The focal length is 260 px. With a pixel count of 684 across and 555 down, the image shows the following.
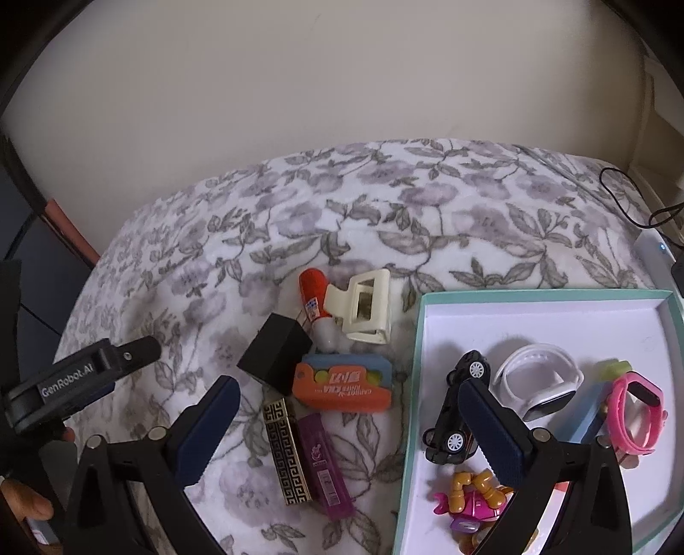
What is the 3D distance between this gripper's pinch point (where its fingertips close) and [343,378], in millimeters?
44

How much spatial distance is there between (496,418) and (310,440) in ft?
0.429

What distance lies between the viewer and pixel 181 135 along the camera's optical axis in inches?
16.59

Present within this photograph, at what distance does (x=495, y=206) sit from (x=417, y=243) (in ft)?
0.356

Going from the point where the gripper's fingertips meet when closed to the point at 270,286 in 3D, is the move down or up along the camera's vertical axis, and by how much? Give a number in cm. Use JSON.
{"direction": "up", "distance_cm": 5.1}

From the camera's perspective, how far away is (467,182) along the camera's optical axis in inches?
10.68

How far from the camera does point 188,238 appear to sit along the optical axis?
36.9 cm

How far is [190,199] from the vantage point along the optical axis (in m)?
0.462

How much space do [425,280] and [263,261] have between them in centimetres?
17.3

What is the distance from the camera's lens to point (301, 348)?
0.646ft

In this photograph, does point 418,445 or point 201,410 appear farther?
point 418,445

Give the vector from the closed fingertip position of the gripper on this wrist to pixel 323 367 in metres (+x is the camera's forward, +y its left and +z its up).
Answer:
(0.052, 0.017, -0.011)

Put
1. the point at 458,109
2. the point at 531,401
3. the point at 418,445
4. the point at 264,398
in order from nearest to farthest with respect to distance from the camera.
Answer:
the point at 531,401, the point at 418,445, the point at 264,398, the point at 458,109

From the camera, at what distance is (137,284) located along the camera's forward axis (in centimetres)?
35.3

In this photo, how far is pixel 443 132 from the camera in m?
0.349

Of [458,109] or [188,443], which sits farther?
[458,109]

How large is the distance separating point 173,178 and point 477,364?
0.739 m

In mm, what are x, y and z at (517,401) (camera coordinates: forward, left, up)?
(127, -104, -62)

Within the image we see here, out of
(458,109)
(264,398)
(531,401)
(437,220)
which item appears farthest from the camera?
(458,109)

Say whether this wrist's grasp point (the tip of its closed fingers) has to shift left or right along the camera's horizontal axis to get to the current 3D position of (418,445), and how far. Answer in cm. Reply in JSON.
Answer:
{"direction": "right", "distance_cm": 4.6}

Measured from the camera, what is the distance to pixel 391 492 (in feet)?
0.457

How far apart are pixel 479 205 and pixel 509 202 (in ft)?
0.132

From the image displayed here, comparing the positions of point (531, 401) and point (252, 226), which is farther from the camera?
point (252, 226)

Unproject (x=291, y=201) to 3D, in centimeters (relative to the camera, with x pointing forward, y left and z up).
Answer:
(33.1, 7.4, 13.4)

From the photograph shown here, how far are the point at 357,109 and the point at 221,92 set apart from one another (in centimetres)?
26.9

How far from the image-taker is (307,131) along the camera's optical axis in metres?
0.396

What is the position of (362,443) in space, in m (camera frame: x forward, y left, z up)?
(0.163, -0.011, -0.099)
